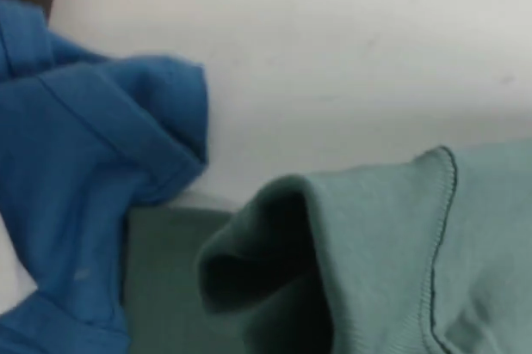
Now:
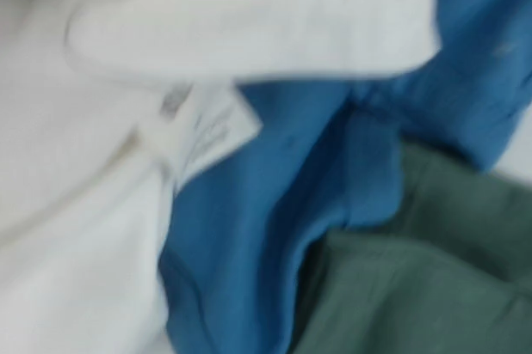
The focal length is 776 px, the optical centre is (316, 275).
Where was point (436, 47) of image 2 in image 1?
[30, 286]
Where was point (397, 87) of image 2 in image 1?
[8, 323]
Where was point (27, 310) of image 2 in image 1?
out of view
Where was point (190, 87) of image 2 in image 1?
out of view
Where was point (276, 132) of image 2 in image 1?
out of view
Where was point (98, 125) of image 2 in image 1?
out of view
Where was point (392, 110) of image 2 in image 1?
[12, 340]
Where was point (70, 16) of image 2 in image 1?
out of view
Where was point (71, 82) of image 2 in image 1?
out of view
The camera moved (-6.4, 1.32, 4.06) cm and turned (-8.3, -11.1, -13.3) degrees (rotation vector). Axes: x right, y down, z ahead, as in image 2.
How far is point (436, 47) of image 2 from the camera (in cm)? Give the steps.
Match in image 1: (30, 286)
Lens distortion: small
Corrected for the turn = (30, 286) rotated by (8.3, 11.1, 13.3) degrees = (205, 129)
Disparity in x = 205 − 436 = -231 px
Pixels from centre = 205 − 316 = -111 px
Depth = (focal length × move right − pixels from centre × move ahead) / disparity = (776 × (-6.4) − (-111) × 4.06) / (-231) = (-4966.4 − (-450.66)) / (-231) = -4515.74 / (-231) = 19.5 cm
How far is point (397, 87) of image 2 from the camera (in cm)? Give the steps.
Match in image 1: (8, 323)
Lens distortion: small
Corrected for the turn = (8, 323) rotated by (8.3, 11.1, 13.3) degrees = (179, 160)
Disparity in x = 179 − 397 = -218 px
Pixels from centre = 179 − 316 = -137 px
Depth = (focal length × move right − pixels from centre × move ahead) / disparity = (776 × (-6.4) − (-137) × 4.06) / (-218) = (-4966.4 − (-556.22)) / (-218) = -4410.18 / (-218) = 20.2 cm
